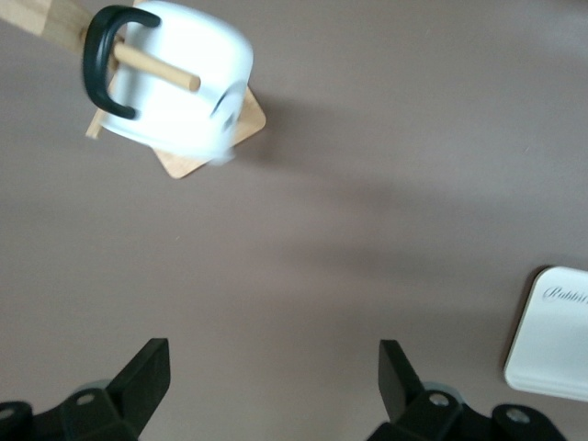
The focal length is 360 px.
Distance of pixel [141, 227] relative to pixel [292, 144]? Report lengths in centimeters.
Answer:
Around 25.9 cm, point to point.
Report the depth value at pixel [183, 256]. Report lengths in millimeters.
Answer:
Pixel [183, 256] sits about 546 mm away.
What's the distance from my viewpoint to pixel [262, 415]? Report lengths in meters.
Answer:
It's about 0.603 m away.
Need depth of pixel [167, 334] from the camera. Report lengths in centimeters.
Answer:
I'd say 56.9 cm.
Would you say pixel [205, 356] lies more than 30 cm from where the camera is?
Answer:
Yes
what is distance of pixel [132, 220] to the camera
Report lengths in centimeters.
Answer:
I'd say 53.3 cm.
